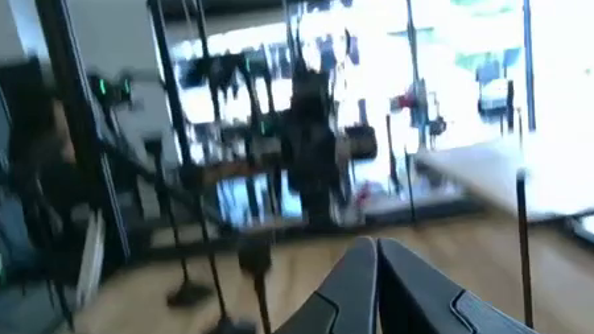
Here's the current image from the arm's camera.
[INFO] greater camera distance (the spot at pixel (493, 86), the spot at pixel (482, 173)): spot at pixel (493, 86)
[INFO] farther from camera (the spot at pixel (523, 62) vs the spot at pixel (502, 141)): spot at pixel (523, 62)
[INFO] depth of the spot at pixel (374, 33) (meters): 4.06
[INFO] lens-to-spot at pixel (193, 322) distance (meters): 0.54
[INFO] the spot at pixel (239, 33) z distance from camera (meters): 4.02
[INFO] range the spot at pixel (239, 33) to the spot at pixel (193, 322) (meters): 3.76
